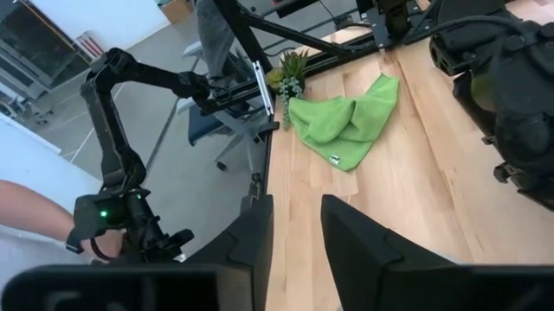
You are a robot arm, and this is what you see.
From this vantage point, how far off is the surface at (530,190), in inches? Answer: 12.6 in.
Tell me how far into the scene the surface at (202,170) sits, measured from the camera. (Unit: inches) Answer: 85.9 in.
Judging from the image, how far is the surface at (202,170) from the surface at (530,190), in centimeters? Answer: 204.8 cm.
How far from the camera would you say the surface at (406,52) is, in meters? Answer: 0.679 m.
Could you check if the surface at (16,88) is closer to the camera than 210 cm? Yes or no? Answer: No.
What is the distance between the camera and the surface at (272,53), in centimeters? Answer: 80.2 cm.
